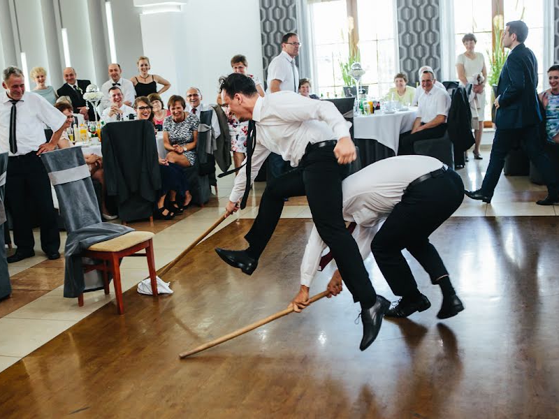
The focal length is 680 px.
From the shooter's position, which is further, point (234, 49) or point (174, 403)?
point (234, 49)

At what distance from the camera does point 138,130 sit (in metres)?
6.25

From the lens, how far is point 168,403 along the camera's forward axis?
2786 mm

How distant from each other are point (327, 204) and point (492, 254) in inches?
77.1

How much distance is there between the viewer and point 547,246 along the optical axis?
4.60 metres

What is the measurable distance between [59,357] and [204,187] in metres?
3.76

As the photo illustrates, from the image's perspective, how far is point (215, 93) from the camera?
11278 millimetres

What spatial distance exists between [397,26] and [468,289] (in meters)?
7.17

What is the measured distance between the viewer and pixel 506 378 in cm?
277

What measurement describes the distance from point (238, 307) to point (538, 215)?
111 inches

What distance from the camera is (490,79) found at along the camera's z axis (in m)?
9.59

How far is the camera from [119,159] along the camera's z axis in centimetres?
625

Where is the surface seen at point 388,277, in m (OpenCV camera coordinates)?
(0.53, 0.33, 3.33)

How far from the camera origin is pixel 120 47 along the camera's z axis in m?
10.8

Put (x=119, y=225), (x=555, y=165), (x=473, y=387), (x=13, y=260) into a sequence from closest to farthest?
(x=473, y=387)
(x=119, y=225)
(x=13, y=260)
(x=555, y=165)

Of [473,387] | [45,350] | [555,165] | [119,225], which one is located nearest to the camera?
[473,387]

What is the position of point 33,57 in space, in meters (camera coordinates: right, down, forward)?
(-3.95, -2.43, 10.95)

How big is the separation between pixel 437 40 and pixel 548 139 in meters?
3.93

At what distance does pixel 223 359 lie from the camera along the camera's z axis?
126 inches

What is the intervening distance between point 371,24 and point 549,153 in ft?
15.7

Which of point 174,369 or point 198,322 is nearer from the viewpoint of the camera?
point 174,369

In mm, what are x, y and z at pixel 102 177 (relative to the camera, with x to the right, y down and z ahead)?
(-1701, -312, 6565)
